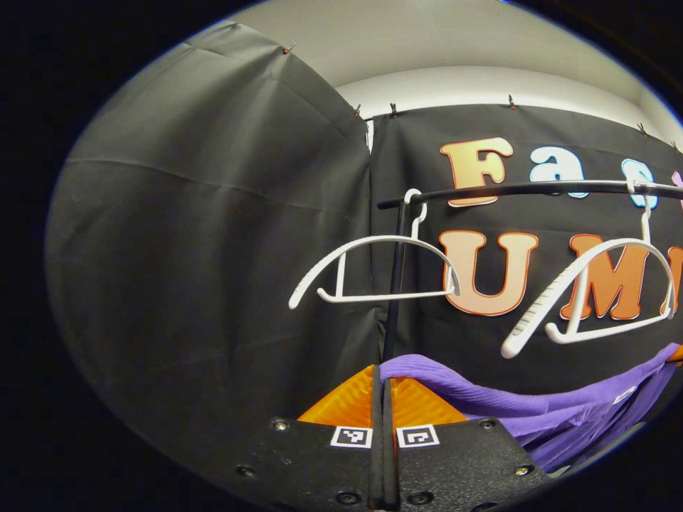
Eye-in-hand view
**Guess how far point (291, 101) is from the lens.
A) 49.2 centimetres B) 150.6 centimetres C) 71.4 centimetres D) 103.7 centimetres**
A) 49.2 centimetres

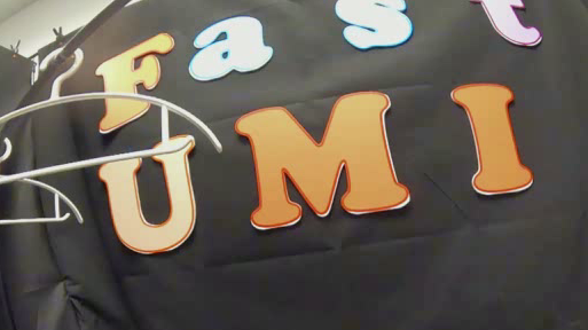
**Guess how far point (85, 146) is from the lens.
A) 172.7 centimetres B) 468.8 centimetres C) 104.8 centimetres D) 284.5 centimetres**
C) 104.8 centimetres

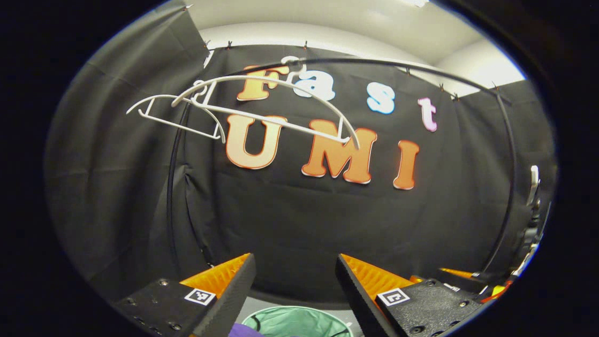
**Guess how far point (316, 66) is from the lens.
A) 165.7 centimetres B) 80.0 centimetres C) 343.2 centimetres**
B) 80.0 centimetres

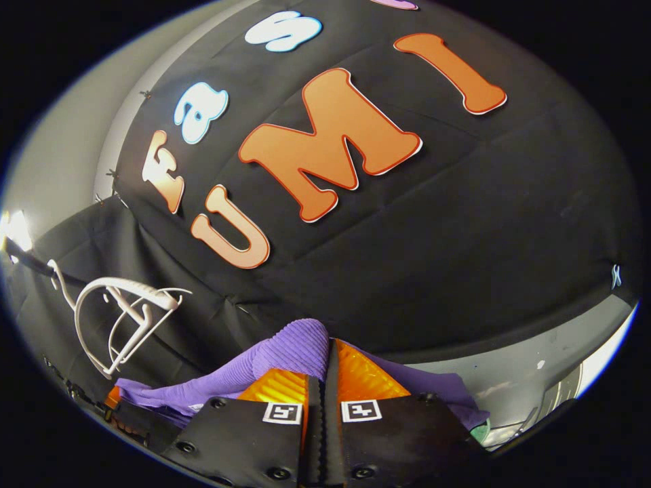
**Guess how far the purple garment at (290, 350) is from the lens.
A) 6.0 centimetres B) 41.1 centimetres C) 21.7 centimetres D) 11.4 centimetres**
D) 11.4 centimetres

